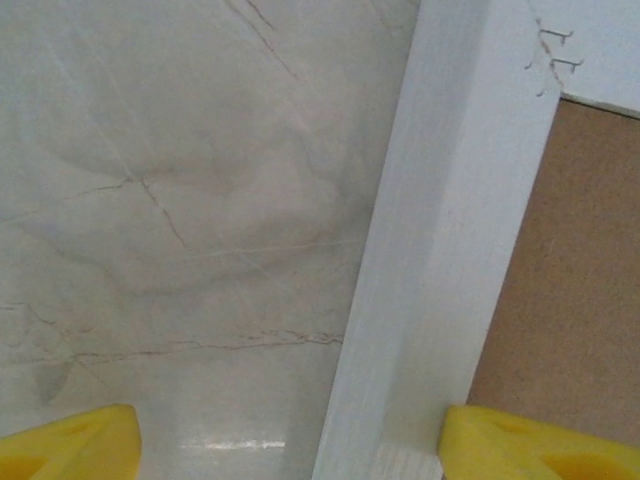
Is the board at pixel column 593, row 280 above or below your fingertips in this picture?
Above
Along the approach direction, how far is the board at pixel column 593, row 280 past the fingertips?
0.028 meters
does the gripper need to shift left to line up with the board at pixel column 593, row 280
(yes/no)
No
